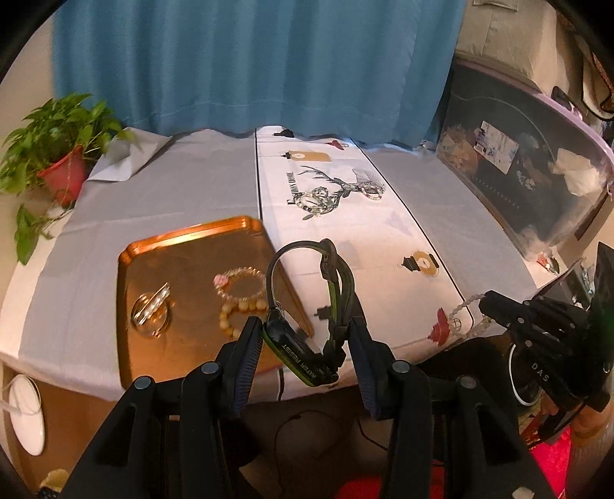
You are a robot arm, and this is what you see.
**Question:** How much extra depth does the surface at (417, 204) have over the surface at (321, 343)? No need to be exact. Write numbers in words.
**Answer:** Twenty-three centimetres

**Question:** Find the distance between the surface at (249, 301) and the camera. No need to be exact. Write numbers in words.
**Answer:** Thirty centimetres

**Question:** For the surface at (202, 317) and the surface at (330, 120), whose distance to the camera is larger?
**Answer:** The surface at (330, 120)

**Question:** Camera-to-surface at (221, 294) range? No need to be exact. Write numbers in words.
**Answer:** Thirty centimetres

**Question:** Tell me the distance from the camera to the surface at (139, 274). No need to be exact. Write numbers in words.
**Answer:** Thirty centimetres

